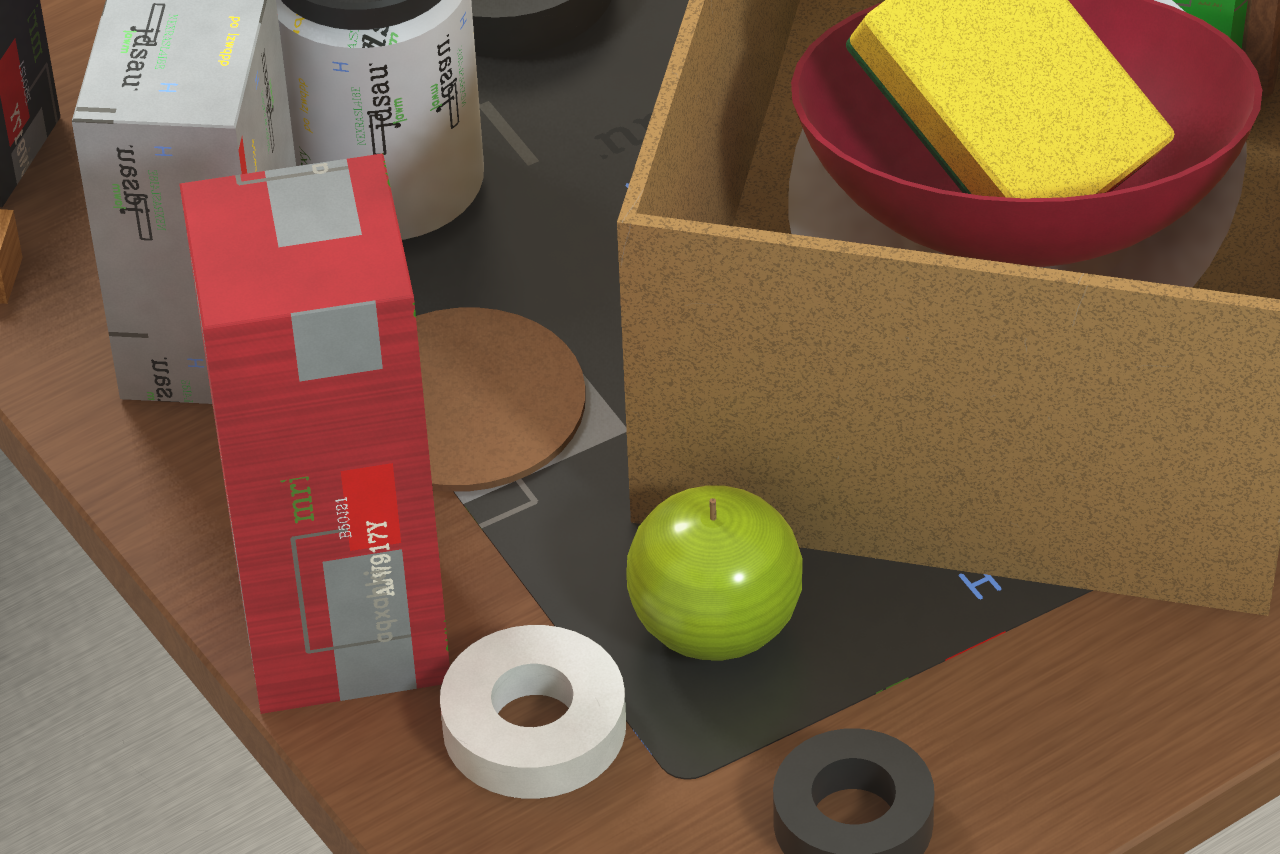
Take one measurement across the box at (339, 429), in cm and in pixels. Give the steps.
True size ≈ 7.7 cm
Edge pixels: (219, 448), (425, 417)
Size in pixels = sqrt((425 - 219)^2 + (448 - 417)^2) = 208 px
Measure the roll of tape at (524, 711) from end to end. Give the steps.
True size ≈ 7.1 cm
Edge pixels: (441, 711), (625, 711)
Size in pixels = 625 - 441 = 184 px
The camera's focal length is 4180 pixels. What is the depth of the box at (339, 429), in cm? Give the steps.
Distance = focal length * true size / size in pixels = 4180 * 7.7 / 208 = 154.7 cm
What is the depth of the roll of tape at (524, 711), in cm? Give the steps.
Distance = focal length * true size / size in pixels = 4180 * 7.1 / 184 = 161.3 cm
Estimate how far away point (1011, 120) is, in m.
1.670
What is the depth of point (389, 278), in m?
1.501
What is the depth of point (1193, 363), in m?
1.570
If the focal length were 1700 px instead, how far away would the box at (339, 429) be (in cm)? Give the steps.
Distance = focal length * true size / size in pixels = 1700 * 7.7 / 208 = 62.9 cm
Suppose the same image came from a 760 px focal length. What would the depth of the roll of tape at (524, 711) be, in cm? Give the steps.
Distance = focal length * true size / size in pixels = 760 * 7.1 / 184 = 29.3 cm
